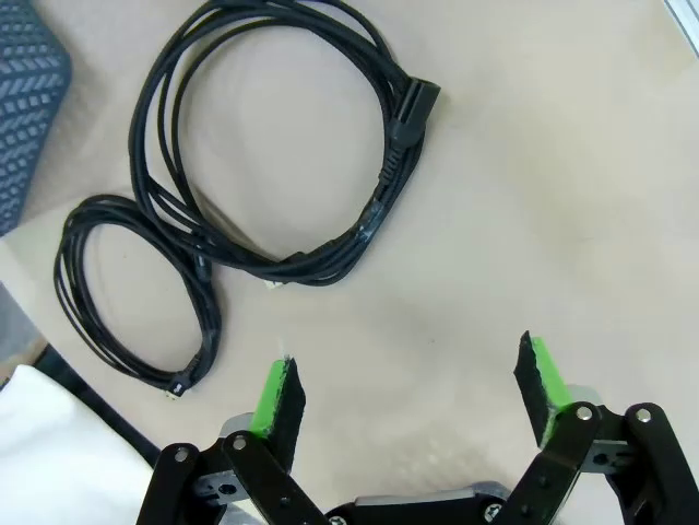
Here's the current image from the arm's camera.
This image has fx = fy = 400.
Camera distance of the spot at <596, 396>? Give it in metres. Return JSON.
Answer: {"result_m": 0.10}
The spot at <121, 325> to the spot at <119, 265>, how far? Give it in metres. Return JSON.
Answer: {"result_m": 0.06}
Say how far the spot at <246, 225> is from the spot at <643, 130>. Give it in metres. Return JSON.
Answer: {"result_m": 0.25}
